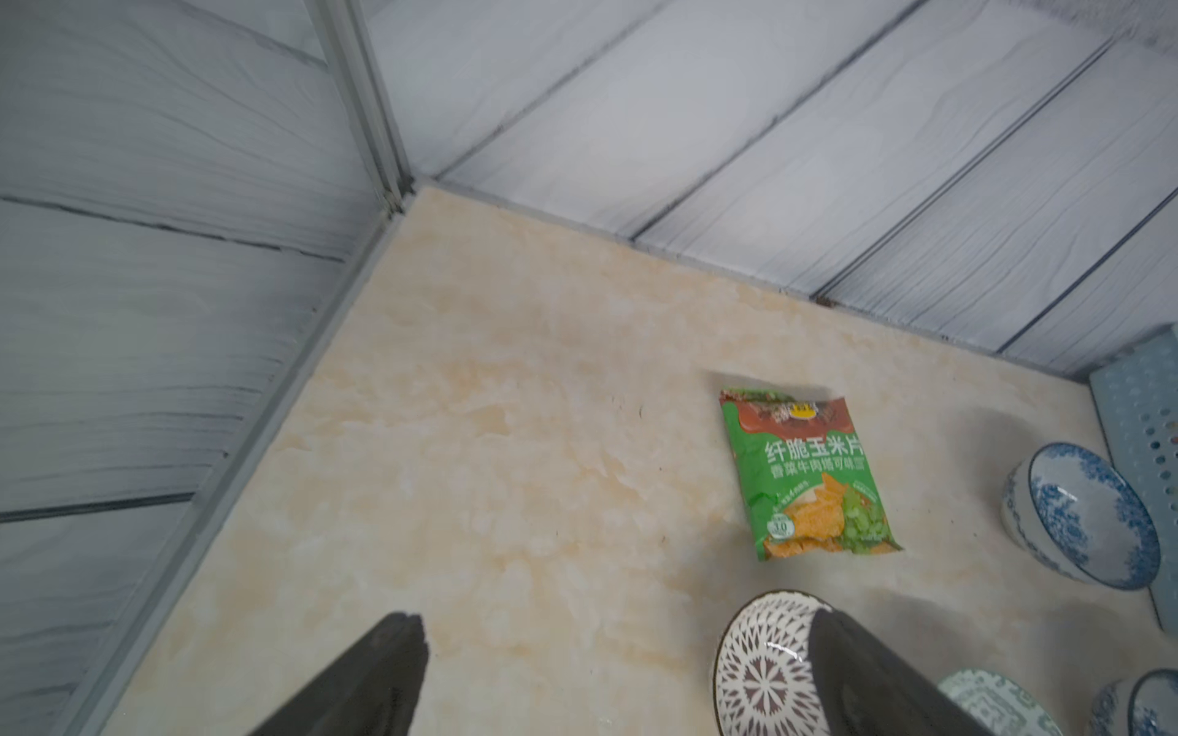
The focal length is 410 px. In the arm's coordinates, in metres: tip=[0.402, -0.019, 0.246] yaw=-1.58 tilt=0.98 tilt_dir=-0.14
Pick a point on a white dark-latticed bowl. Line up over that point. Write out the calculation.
White dark-latticed bowl: at (762, 681)
Where the gripper would land: (542, 620)
Error right in the picture ≈ 0.151 m
Error up in the picture ≈ -0.036 m
Picture right, in the arm's axes = (cos(yaw), sin(yaw)) = (cos(-1.58), sin(-1.58)) = (-0.009, -1.000)
Picture up, in the arm's axes = (-sin(yaw), cos(yaw)) = (1.000, -0.009)
Move = error right × picture right + error up × picture up = 0.151 × (-0.009, -1.000) + (-0.036) × (1.000, -0.009) = (-0.037, -0.151) m
Target = tip + move = (0.402, -0.019) + (-0.037, -0.151) = (0.365, -0.170) m
Distance to move = √((-0.037)² + (-0.151)²) = 0.155 m
Lined up before the move (within 0.02 m)? 0.155 ≥ 0.02, so no
